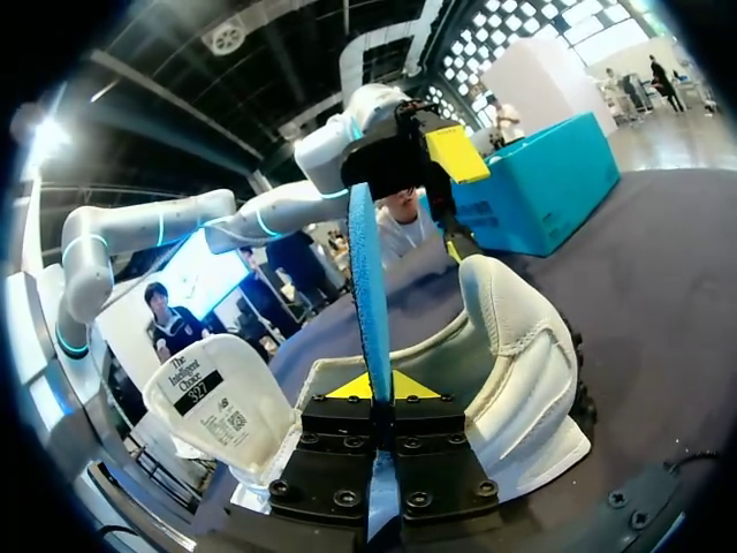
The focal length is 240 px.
How far away from the viewer does the spot at <204, 247> sit?

1.66 meters

how far is the spot at <236, 349> from the spot at <285, 142> in real life

7.06 meters

how far apart the spot at <405, 369> and the spot at <247, 264>

2.04 meters

What's the spatial distance between the spot at <204, 247> and the spot at <551, 232>?

2.28 meters

What is the depth value of the spot at <247, 264>?

1.80 meters

What's the camera's distance to the spot at <236, 349>?

0.12 meters

Checking: how far is the spot at <304, 106> from my camera right now?

4.65 meters

